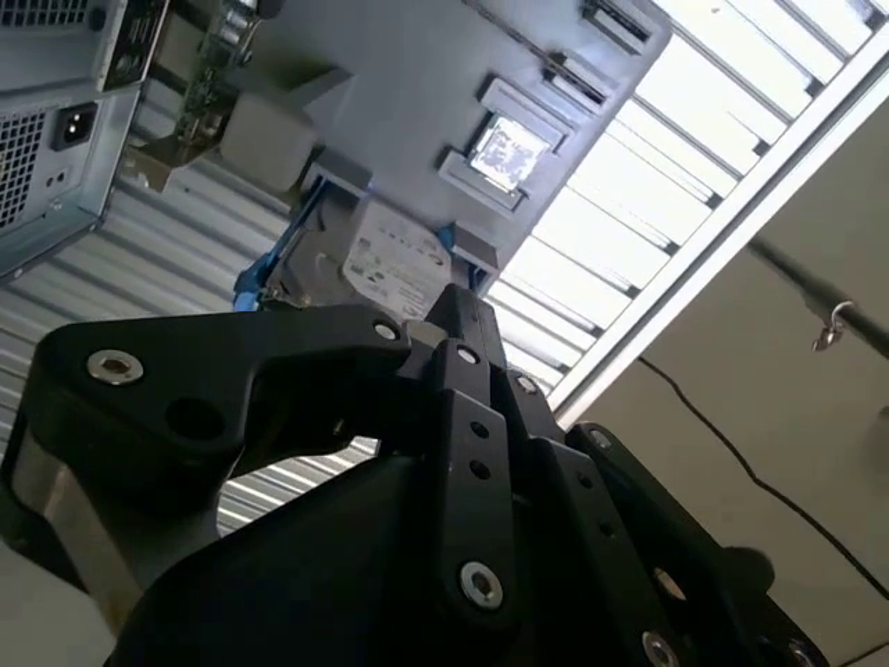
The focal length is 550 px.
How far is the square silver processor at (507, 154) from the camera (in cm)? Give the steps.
True size ≈ 3.5 cm
Edges: (490, 180), (525, 128)
Size in the image = √((525 − 490)² + (180 − 128)²) = 63 px
Distance from the camera = focal length × true size ÷ size in the image = 550 × 3.5 ÷ 63 = 30.6 cm
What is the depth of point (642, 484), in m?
0.105
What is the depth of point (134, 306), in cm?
40.3
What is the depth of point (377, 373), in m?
0.107
